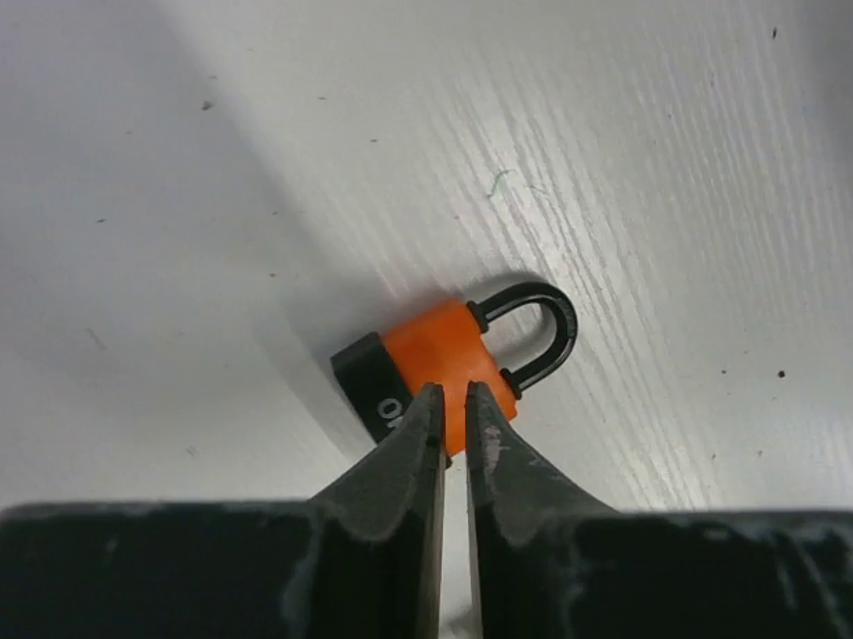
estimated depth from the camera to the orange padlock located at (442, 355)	16.8 cm
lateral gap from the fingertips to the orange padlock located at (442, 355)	0.4 cm left
